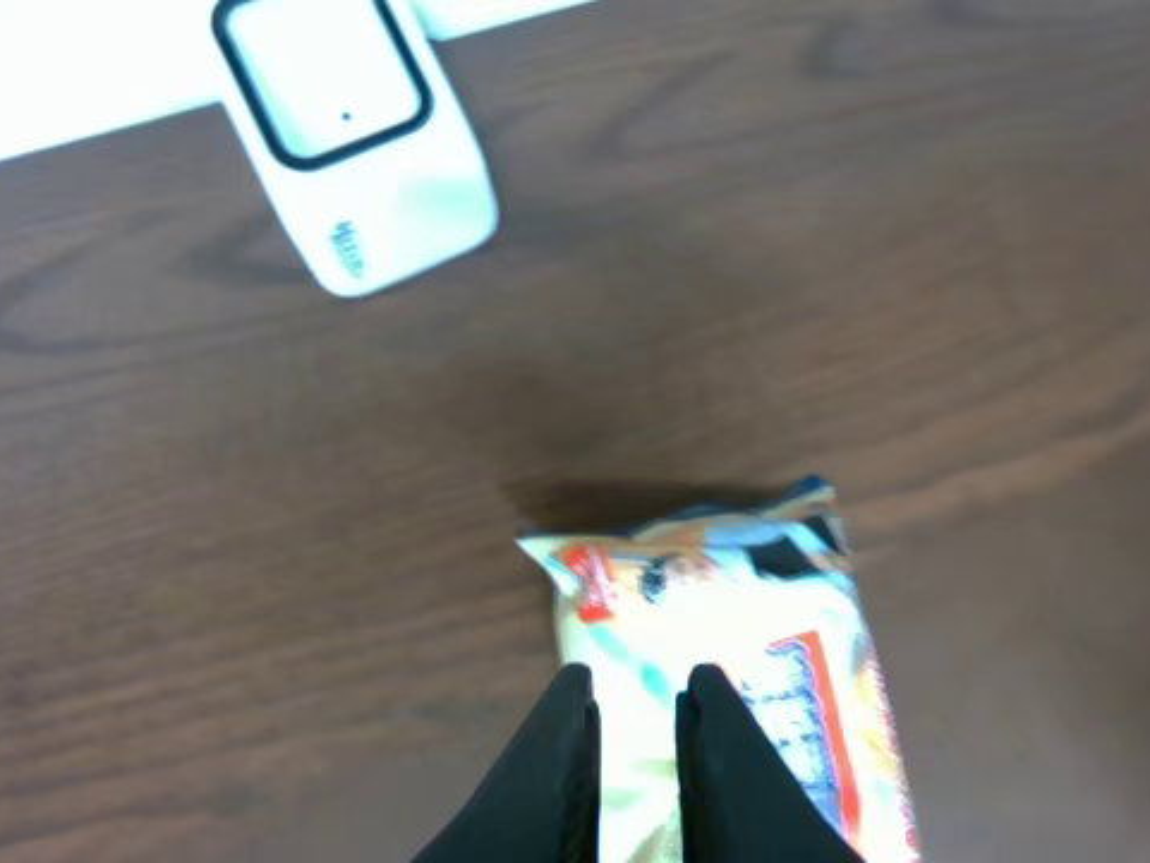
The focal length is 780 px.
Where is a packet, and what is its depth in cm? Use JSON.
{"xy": [719, 588], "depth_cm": 27.2}
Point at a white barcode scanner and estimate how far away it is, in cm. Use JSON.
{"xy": [353, 130], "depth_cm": 32.8}
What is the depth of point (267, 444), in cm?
34.2
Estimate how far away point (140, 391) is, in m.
0.350
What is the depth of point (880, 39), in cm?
44.2
